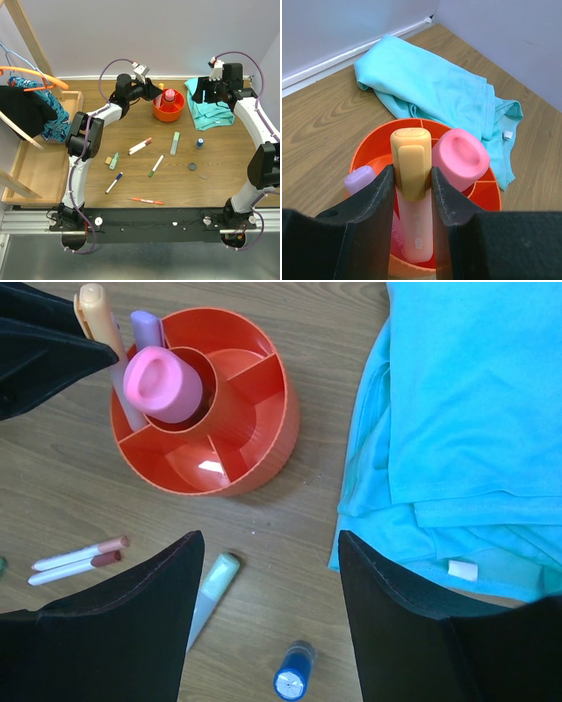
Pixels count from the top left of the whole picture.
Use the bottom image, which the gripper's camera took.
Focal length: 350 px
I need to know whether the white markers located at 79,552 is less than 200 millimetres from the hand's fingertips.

nope

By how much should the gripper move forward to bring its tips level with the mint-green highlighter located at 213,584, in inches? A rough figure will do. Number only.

3

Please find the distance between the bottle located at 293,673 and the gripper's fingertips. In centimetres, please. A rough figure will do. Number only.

18

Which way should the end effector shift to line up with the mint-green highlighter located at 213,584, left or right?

left

